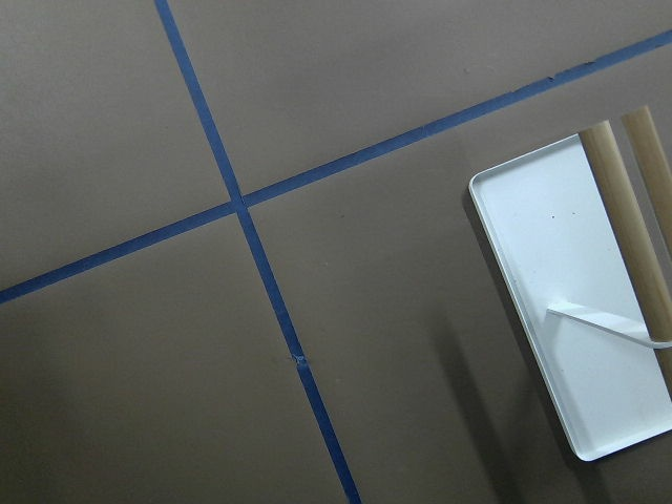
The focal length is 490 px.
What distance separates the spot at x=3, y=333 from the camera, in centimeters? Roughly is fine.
39 cm.
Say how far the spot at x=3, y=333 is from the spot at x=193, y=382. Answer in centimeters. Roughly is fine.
16 cm.
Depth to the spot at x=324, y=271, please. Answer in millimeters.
390 mm.
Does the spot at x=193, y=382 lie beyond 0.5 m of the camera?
No.
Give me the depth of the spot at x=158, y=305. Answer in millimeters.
392 mm.
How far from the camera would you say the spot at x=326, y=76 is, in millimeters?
388 mm.
